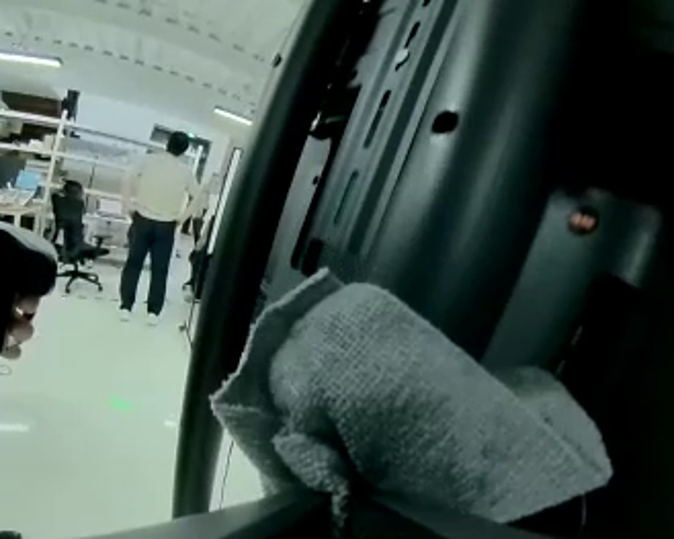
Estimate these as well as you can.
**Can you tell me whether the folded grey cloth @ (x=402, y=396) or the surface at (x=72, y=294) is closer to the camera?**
The folded grey cloth @ (x=402, y=396).

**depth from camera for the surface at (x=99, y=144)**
13 feet.

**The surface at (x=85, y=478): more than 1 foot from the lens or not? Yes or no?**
Yes.

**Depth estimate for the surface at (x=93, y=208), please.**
12 feet.

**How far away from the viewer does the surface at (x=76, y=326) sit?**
7 feet.

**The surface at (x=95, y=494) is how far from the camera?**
3 feet.

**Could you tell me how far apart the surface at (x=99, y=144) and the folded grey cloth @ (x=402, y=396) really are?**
19 feet.

